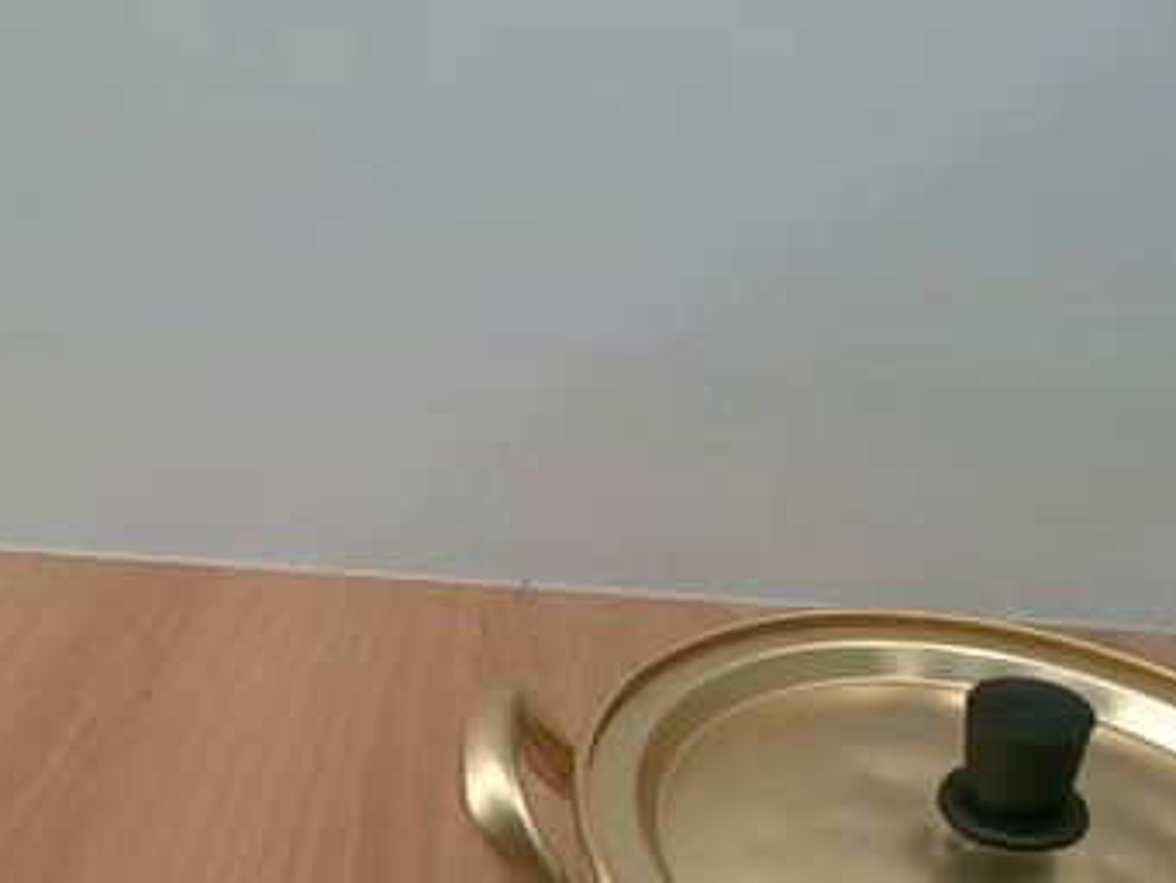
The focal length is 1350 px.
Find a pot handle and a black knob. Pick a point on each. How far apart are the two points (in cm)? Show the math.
Pot handle: at (515, 736), depth ≈ 26.9 cm
Black knob: at (1029, 729), depth ≈ 24.5 cm
Gap across the image ≈ 9.3 cm
Depth gap = 26.9 − 24.5 = 2.4 cm
Distance = √(gap across the image² + depth gap²) = √(9.3² + 2.4²) = 9.6 cm
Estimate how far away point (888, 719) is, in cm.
30.3
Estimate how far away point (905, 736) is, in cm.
29.5
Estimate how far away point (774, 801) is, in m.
0.272
